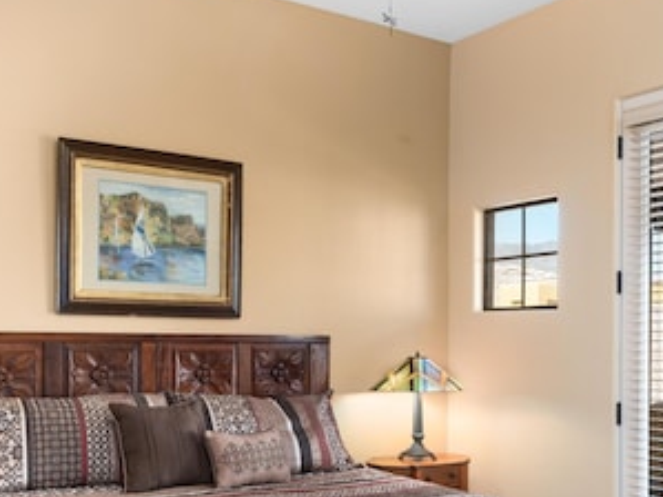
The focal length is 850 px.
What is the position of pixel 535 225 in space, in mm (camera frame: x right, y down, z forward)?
(1121, -119, 4743)

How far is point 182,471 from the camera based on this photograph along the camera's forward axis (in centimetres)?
330

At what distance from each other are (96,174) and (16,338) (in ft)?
2.73

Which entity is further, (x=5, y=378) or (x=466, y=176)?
(x=466, y=176)

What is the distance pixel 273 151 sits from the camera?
179 inches

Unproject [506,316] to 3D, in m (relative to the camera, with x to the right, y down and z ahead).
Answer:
(0.98, 0.39, 4.77)

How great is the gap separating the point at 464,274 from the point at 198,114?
1.85 meters

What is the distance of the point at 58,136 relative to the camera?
3.86 m

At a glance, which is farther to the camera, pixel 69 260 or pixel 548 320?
pixel 548 320

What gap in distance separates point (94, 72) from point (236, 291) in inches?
48.7

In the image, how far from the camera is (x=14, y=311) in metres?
3.66

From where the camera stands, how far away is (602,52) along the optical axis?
4.41 meters

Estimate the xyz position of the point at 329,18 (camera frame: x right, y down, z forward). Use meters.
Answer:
(-0.02, -1.25, 4.83)

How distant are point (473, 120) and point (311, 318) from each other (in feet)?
5.13

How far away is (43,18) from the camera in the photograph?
388 centimetres

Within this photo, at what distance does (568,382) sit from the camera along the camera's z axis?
4369mm

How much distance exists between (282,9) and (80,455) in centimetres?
259

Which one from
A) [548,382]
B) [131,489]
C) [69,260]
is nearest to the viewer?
[131,489]

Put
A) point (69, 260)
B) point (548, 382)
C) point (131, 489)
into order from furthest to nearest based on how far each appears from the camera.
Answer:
1. point (548, 382)
2. point (69, 260)
3. point (131, 489)

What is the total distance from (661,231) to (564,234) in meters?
0.55

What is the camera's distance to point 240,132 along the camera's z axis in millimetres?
4433

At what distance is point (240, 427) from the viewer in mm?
3586

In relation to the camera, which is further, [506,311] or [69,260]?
[506,311]
